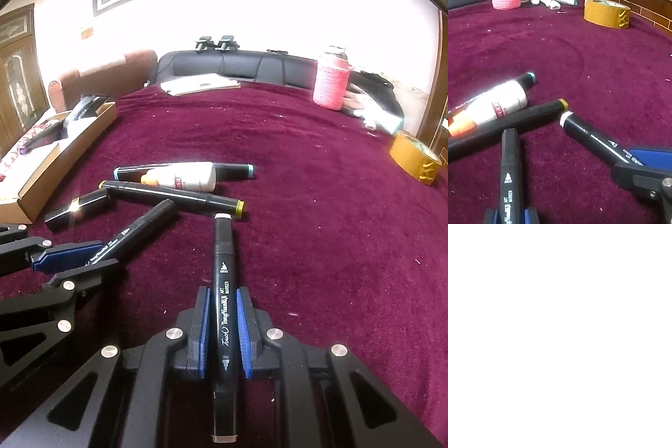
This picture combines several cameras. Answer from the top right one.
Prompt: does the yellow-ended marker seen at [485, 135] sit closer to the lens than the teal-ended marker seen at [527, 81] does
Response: Yep.

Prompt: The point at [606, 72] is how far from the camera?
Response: 27 cm.

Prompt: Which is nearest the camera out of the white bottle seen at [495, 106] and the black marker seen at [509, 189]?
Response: The black marker.

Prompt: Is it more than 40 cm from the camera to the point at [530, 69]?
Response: Nope.

